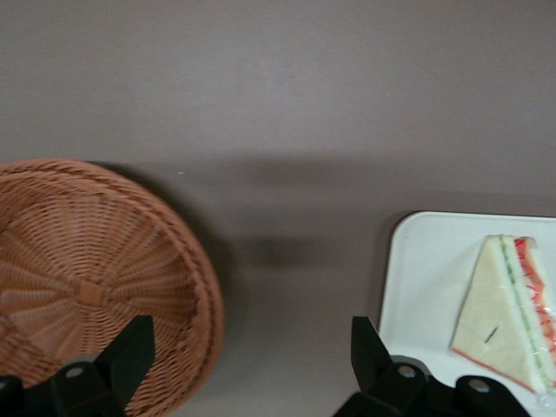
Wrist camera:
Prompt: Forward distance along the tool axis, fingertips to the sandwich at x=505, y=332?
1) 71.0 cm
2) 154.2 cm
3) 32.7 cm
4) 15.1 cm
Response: 4

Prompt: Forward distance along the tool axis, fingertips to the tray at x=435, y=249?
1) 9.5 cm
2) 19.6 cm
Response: 2

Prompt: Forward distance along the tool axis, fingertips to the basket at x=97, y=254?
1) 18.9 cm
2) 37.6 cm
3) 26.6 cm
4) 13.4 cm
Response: 1

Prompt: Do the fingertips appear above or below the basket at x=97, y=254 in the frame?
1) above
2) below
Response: 2

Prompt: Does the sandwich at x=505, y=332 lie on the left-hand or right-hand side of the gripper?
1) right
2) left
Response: 1

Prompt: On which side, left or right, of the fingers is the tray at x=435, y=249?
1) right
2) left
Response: 1

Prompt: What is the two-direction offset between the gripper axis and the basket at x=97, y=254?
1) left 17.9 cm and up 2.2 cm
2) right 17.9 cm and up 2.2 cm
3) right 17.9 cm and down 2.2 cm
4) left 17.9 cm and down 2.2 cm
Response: 4

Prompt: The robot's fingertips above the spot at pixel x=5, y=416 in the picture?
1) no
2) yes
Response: 2

